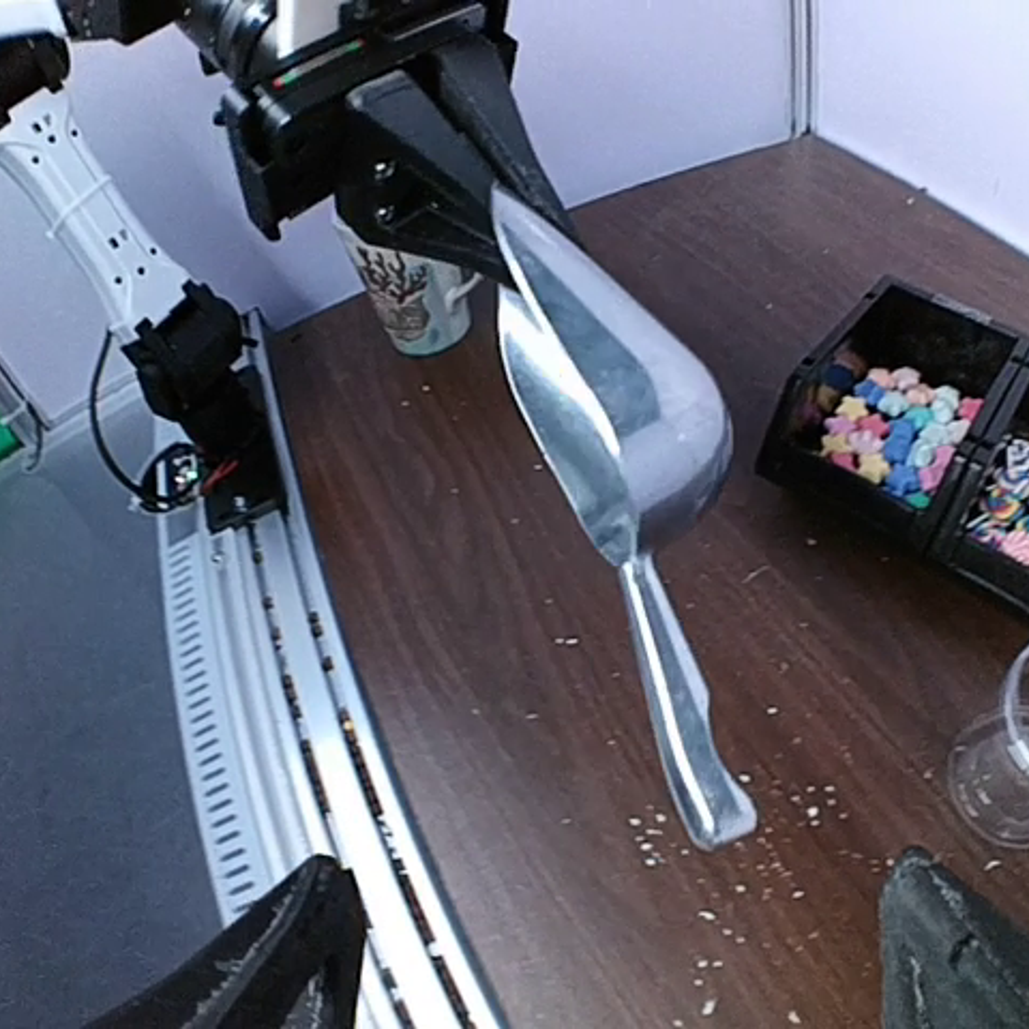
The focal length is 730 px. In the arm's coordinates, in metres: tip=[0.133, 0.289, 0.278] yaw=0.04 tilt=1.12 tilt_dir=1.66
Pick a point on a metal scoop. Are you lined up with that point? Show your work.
Metal scoop: pixel (624, 412)
Going straight down, the gripper lands at: (682, 986)
Error right in the image ~ 0.005 m, after correcting for the viewing angle (in raw pixels, the point is left of the landing spot)
Error up in the image ~ 0.095 m
Image right, in the arm's axes = (cos(yaw), sin(yaw)) = (cos(0.04), sin(0.04)) = (0.999, 0.040)
Image up, in the arm's axes = (-sin(yaw), cos(yaw)) = (-0.040, 0.999)
Move = error right * image right + error up * image up = 0.005 * (0.999, 0.040) + 0.095 * (-0.040, 0.999) = (0.001, 0.095) m
Target = tip + move = (0.133, 0.289) + (0.001, 0.095) = (0.134, 0.384) m
Distance to move = sqrt(0.001**2 + 0.095**2) = 0.095 m
Lined up (within 0.02 m)? 0.095 >= 0.02, so no
